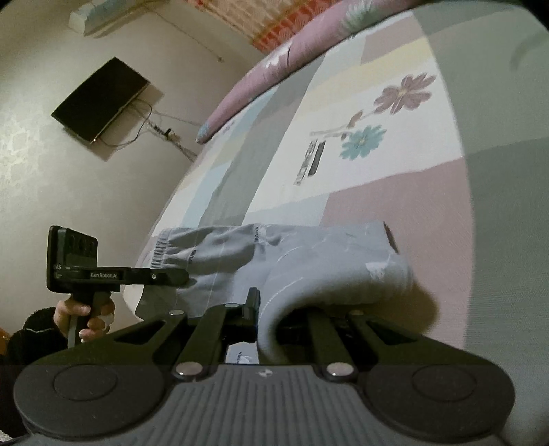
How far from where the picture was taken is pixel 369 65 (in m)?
0.418

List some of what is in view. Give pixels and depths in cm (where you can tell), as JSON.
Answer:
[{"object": "black flat screen", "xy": [99, 103], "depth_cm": 133.3}, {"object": "dark fleecy sleeve", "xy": [30, 336]}]

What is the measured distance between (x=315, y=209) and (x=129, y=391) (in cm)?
29.7

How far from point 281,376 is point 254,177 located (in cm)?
48.7

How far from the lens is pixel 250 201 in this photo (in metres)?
0.462

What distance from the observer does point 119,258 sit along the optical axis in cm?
147.1

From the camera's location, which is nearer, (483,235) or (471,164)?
(483,235)

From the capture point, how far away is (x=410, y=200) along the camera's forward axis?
0.214 m

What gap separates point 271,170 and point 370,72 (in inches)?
11.30

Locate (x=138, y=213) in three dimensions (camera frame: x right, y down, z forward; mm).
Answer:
(-881, -163, 1583)

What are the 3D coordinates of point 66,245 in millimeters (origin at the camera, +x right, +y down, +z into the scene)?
(-251, 10, 246)

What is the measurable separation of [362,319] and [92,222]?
1.749 m

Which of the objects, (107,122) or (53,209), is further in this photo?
(107,122)

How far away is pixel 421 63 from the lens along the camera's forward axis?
292mm

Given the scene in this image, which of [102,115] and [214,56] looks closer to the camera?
[102,115]

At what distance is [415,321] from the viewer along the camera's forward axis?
0.156 m

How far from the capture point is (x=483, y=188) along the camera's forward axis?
15.6 cm

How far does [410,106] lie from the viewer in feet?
0.896
